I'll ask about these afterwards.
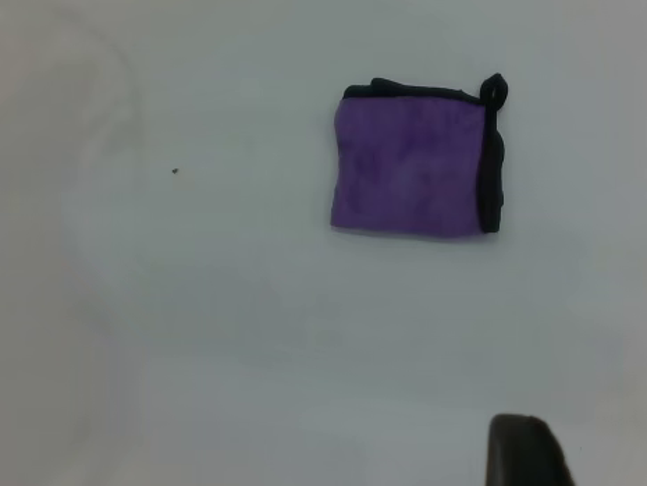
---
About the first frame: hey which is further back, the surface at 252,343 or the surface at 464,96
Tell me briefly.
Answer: The surface at 464,96, it's more distant.
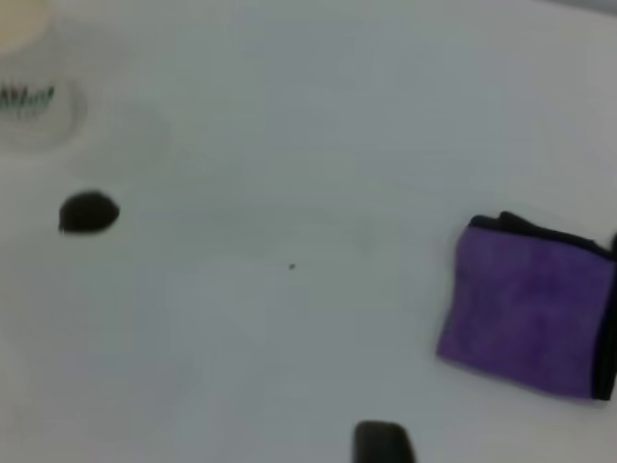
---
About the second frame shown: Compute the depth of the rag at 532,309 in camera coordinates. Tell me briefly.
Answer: About 566 mm.
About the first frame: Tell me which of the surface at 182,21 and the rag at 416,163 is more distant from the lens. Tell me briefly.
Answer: Probably the surface at 182,21.
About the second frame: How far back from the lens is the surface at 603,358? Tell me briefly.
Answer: Looks like 547 mm.
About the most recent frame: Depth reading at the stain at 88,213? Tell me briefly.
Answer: The camera is 635 mm from the stain at 88,213.
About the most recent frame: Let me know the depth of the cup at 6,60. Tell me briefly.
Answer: I'd say 583 mm.
